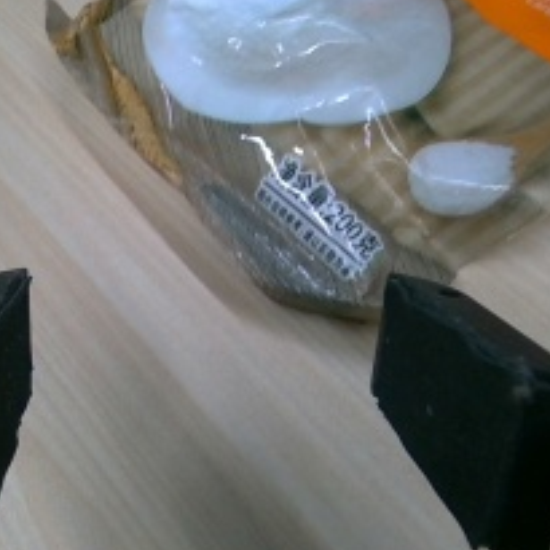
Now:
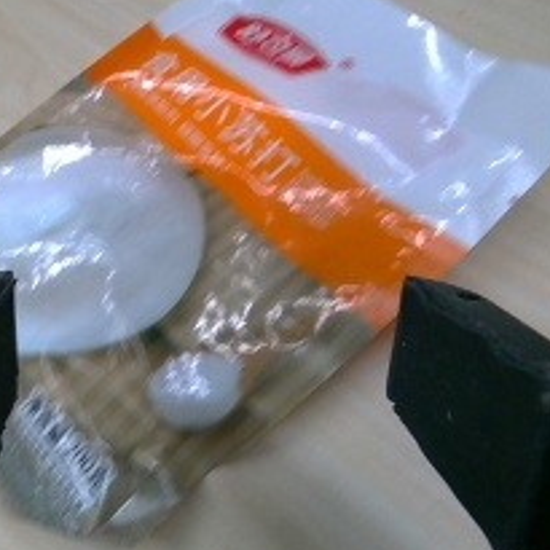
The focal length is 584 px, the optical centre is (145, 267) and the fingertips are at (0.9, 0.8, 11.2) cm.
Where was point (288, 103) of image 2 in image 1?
out of view
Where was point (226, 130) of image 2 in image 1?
out of view
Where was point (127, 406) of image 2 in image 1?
[382, 186]
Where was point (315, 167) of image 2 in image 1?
out of view
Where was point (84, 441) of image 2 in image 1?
[347, 209]
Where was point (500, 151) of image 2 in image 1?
out of view
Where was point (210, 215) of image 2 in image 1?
[454, 16]
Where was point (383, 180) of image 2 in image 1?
out of view
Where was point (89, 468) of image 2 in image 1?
[355, 235]
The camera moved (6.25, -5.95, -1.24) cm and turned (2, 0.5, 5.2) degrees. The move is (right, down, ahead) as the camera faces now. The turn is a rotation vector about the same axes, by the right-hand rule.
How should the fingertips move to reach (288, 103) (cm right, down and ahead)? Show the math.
Same point in image 1: out of view, so can't triangulate
Estimated depth ≈ 20.2 cm
Right of the camera = (x - centre x) * depth / focal length = (288 - 145) * 20.2 / 584 = 4.9 cm
Down from the camera = (y - centre y) * depth / focal length = (103 - 267) * 20.2 / 584 = -5.7 cm
Offset = (right, down, depth) - fingertips = (4.9, -5.7, 20.2) - (0.9, 0.8, 11.2) = (4.0, -6.5, 9.0) cm
If I closed now, would that point be between the fingertips? no
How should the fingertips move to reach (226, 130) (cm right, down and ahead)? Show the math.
Same point in image 1: out of view, so can't triangulate
Estimated depth ≈ 20.2 cm
Right of the camera = (x - centre x) * depth / focal length = (226 - 145) * 20.2 / 584 = 2.8 cm
Down from the camera = (y - centre y) * depth / focal length = (130 - 267) * 20.2 / 584 = -4.7 cm
Offset = (right, down, depth) - fingertips = (2.8, -4.7, 20.2) - (0.9, 0.8, 11.2) = (1.9, -5.5, 9.0) cm
If I closed now, would that point be between the fingertips? no
